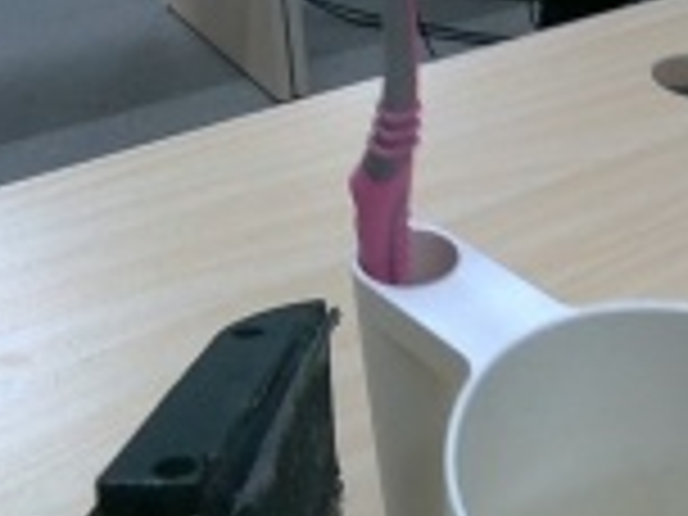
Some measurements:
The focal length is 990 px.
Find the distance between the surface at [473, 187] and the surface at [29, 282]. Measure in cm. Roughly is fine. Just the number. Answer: 16
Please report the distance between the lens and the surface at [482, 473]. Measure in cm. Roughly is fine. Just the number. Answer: 17
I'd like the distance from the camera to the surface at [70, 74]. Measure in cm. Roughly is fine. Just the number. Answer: 196
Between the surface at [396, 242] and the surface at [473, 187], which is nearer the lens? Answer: surface at [396, 242]
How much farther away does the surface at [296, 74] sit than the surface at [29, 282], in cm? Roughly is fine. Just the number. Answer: 141
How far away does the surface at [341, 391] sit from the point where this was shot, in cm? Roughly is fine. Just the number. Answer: 30
